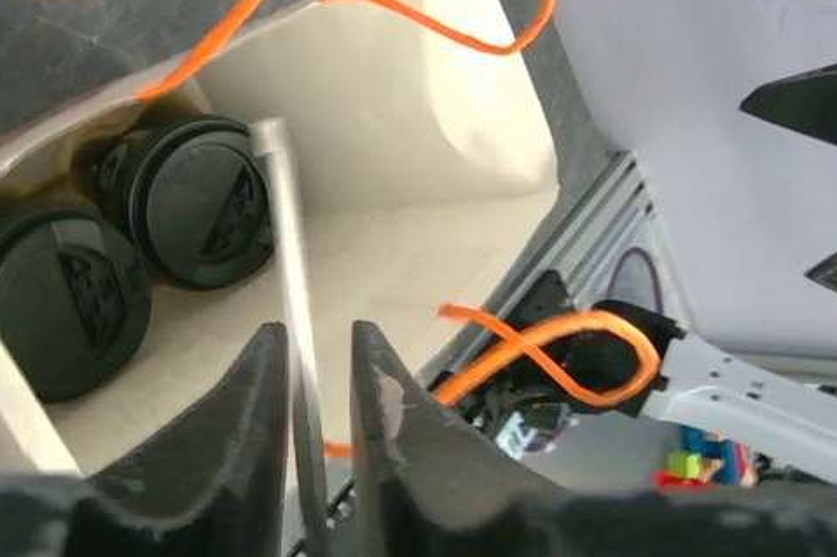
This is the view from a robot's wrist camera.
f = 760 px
[request] right of the claw: the round black lid at (198, 191)? Yes or no?
[reply] No.
[request] how much further does the gripper need to advance to be level with the round black lid at (198, 191)
Give it in millimeters. Just the number.
[reply] 171
